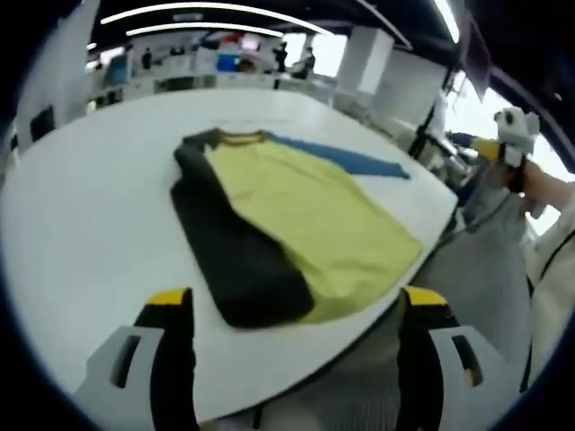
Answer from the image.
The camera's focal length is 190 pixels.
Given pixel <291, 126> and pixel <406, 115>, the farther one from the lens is pixel <406, 115>.
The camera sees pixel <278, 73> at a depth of 257.4 centimetres.
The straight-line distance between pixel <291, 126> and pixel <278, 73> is 284.3 centimetres.
